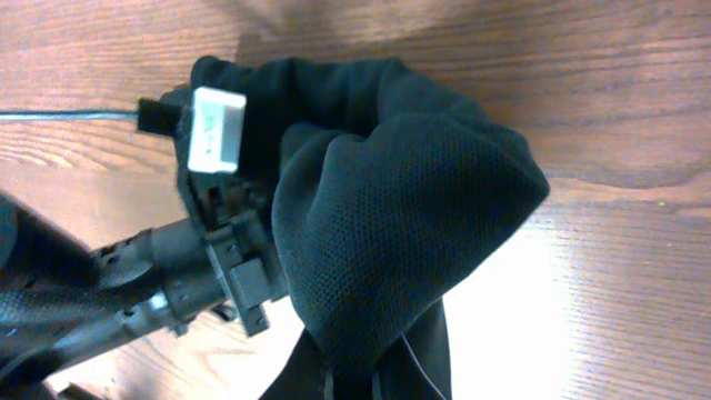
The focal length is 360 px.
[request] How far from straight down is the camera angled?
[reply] 30°
